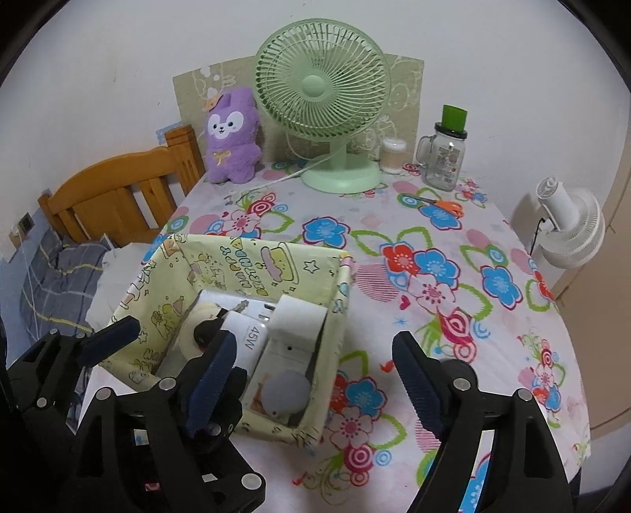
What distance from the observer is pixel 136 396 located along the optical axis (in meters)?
0.061

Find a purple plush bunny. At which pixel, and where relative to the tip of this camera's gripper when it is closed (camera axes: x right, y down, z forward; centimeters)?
(232,138), offset (-17.0, -31.2, 30.4)

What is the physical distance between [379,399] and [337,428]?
50 millimetres

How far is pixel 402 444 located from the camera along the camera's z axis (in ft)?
0.558

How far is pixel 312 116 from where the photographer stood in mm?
313

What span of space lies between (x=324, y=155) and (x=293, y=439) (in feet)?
1.796

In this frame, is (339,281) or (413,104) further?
(413,104)

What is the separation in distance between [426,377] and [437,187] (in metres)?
0.490

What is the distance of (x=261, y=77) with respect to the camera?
0.284m

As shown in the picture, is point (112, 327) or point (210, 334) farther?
point (210, 334)

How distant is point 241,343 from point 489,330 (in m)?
0.286

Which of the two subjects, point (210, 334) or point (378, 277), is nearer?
point (210, 334)

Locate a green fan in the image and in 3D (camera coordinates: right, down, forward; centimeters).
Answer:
(323, 83), at (1.4, -25.7, 26.1)

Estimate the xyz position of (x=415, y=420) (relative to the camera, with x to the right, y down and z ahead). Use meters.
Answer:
(0.097, 0.143, 0.185)

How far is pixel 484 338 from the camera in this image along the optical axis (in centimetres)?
23.1

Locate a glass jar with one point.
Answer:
[443, 157]

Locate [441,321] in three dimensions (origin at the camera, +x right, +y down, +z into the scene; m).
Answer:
(0.151, 0.060, 0.253)

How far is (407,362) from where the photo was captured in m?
0.094

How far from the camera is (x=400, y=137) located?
50.4 centimetres

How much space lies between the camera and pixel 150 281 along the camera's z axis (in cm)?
20.3
